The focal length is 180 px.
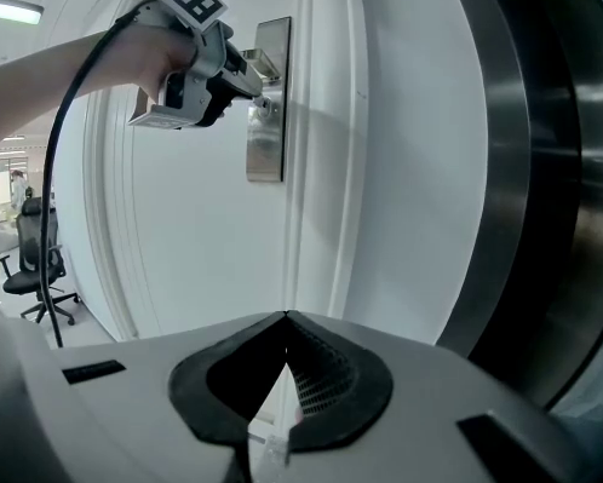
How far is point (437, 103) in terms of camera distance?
175mm

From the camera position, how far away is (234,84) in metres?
0.154

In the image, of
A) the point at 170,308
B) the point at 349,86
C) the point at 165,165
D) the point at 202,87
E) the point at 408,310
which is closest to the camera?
the point at 202,87

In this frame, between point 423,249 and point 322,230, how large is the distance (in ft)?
0.477

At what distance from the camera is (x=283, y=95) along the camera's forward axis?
24.1cm

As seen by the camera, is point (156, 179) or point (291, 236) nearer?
point (291, 236)

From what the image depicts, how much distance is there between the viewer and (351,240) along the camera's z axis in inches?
9.11

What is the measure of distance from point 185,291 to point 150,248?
0.585 feet

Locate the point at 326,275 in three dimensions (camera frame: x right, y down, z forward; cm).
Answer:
(3.6, 4.9, 26.2)

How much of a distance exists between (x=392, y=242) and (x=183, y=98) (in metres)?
0.295

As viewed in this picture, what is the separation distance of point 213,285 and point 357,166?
38.9cm

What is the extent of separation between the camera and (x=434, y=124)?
0.186m

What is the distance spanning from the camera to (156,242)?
0.435 m

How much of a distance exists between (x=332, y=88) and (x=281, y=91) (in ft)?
0.325

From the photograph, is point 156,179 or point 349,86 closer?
point 349,86

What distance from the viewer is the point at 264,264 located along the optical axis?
1.127ft

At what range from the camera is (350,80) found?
0.577ft

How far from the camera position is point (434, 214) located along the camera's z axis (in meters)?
0.220

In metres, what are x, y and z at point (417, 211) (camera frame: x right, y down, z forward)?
(0.156, -0.038, 0.225)

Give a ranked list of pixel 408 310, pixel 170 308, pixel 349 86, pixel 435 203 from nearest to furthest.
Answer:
pixel 349 86 → pixel 435 203 → pixel 408 310 → pixel 170 308

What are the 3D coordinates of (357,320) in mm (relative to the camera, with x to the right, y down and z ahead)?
(94, 131, 293)

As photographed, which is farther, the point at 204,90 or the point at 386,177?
the point at 386,177

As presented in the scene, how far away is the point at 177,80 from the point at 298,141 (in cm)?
16.8
